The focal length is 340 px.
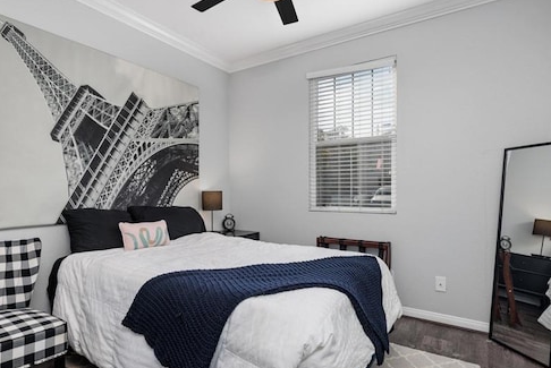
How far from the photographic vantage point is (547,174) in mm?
2621

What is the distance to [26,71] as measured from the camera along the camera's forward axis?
233 centimetres

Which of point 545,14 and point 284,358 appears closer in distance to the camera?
point 284,358

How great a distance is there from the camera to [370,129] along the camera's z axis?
11.7 feet

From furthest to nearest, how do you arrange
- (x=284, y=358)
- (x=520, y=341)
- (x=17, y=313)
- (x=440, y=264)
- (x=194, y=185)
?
(x=194, y=185), (x=440, y=264), (x=520, y=341), (x=17, y=313), (x=284, y=358)

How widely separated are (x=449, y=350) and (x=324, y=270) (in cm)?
146

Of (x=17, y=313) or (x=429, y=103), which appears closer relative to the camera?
(x=17, y=313)

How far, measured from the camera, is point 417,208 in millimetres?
3294

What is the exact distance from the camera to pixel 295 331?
1322mm

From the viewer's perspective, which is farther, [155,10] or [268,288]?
[155,10]

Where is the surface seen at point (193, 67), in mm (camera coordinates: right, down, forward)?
(-954, -1337, 3911)

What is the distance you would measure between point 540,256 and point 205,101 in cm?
341

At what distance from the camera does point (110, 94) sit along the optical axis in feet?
9.65

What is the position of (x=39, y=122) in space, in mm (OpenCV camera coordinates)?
(-1751, -453, 2402)

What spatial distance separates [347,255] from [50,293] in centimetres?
214

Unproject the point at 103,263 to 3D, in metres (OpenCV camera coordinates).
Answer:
(-1.10, 0.51, 2.09)

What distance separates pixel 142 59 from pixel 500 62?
3.12m

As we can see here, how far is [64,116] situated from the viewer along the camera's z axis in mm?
2577

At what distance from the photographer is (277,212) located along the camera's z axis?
4080 mm

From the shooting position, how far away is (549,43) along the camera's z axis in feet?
9.26

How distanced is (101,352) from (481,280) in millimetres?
2946

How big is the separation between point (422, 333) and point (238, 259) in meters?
1.78

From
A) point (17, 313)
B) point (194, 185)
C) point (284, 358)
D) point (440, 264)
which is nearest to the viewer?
point (284, 358)
